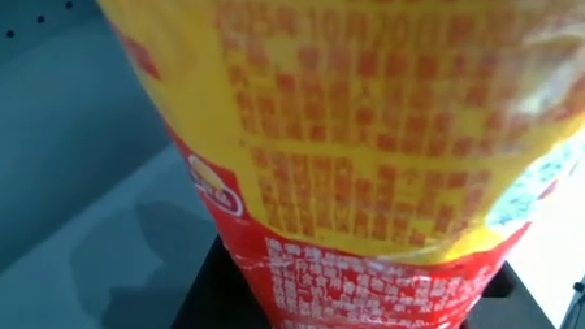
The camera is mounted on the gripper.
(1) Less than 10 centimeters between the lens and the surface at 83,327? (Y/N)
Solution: N.
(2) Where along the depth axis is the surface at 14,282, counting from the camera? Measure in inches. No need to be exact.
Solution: The camera is 9 inches from the surface at 14,282.
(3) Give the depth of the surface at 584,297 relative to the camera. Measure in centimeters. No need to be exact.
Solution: It's about 34 centimeters away.
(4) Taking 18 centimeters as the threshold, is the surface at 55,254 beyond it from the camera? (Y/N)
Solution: Y.
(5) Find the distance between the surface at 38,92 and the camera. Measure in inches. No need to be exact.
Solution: Its depth is about 12 inches.
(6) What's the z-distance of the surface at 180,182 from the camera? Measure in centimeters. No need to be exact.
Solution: Looks like 27 centimeters.
